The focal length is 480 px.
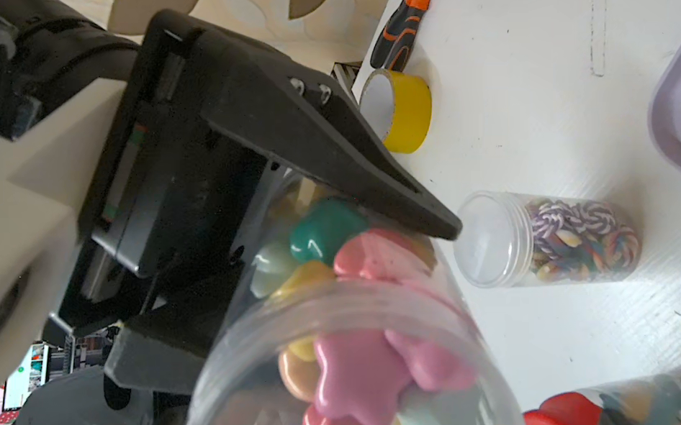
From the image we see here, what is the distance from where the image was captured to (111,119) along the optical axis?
14.4cm

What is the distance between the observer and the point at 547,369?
38.1 centimetres

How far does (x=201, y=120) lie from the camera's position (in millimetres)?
140

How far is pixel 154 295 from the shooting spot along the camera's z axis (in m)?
0.168

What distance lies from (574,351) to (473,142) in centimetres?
19.7

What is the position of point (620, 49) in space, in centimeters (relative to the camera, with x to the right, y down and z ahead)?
(20.0, -10.9, 32.2)

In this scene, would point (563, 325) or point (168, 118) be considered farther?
point (563, 325)

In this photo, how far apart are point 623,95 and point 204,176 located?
30.1cm

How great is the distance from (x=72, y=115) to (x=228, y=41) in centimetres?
4.4

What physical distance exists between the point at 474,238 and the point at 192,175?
0.187 meters

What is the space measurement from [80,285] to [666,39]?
34.7 centimetres

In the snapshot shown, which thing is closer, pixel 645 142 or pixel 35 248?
pixel 35 248

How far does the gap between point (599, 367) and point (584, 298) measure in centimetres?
4.5

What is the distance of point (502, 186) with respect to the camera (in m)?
0.426

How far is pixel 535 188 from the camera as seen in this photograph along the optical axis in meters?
0.391

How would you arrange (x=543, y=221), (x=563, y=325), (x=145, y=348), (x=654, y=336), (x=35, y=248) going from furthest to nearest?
(x=563, y=325), (x=654, y=336), (x=543, y=221), (x=145, y=348), (x=35, y=248)

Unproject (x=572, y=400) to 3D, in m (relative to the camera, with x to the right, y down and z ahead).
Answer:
(0.113, 0.084, 0.234)

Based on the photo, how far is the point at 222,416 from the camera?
0.310ft

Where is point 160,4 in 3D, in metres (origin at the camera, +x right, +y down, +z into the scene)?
(-0.235, -0.259, 0.640)

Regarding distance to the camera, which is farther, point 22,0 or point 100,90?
point 22,0

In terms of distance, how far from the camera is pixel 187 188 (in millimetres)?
151

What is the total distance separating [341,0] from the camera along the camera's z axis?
692 millimetres

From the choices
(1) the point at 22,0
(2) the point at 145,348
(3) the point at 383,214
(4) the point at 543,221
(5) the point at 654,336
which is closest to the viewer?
(3) the point at 383,214
